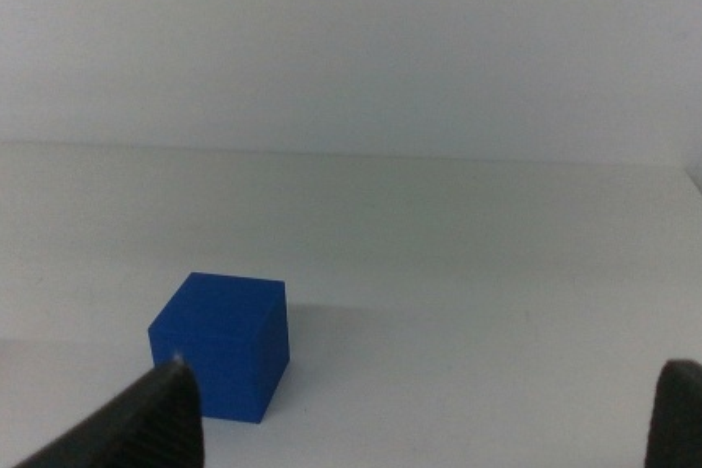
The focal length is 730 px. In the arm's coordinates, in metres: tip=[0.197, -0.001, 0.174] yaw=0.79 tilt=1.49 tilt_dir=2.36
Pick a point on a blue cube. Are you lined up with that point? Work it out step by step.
Blue cube: pixel (220, 346)
Going straight down, the gripper lands: below the image
Gap right in the image ≈ -0.082 m
Gap up in the image ≈ 0.186 m
Image right, in the arm's axes = (cos(yaw), sin(yaw)) = (cos(0.79), sin(0.79)) = (0.704, 0.710)
Image up, in the arm's axes = (-sin(yaw), cos(yaw)) = (-0.710, 0.704)
Move = gap right × image right + gap up × image up = -0.082 × (0.704, 0.710) + 0.186 × (-0.710, 0.704) = (-0.190, 0.073) m
New position = tip + move = (0.197, -0.001) + (-0.190, 0.073) = (0.007, 0.072) m
Distance to move = √((-0.190)² + 0.073²) = 0.204 m
Lined up (within 0.02 m)? 0.204 ≥ 0.02, so no
